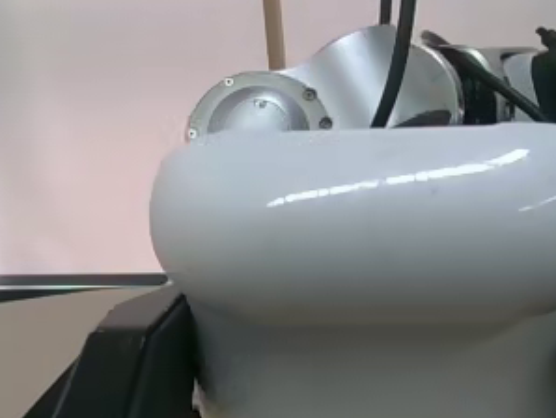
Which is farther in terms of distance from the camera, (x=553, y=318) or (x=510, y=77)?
(x=510, y=77)

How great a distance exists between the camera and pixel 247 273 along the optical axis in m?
0.082

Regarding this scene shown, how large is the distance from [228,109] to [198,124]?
0.047ft

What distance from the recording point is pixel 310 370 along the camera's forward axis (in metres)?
0.092

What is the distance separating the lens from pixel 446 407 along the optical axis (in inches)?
3.56

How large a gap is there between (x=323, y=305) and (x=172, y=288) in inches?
1.05

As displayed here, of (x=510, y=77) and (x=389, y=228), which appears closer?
(x=389, y=228)

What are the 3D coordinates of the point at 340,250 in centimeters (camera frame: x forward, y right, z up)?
(7.9, 0.7, -0.5)

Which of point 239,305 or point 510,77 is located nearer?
point 239,305

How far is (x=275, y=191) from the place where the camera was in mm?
82

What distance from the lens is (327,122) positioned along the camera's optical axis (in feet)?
0.992

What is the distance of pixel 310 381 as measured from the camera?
9.2cm

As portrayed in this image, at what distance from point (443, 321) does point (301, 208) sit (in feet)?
0.069

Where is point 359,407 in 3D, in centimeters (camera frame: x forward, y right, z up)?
(9.2, 1.0, -2.6)

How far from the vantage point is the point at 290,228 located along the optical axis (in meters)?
0.080

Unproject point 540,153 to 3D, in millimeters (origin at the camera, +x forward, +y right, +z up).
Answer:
(80, 29, 6)

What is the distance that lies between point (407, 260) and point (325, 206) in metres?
0.011

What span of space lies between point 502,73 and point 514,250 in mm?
330

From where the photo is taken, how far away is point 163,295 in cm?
9.8

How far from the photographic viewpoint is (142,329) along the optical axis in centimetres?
8.4
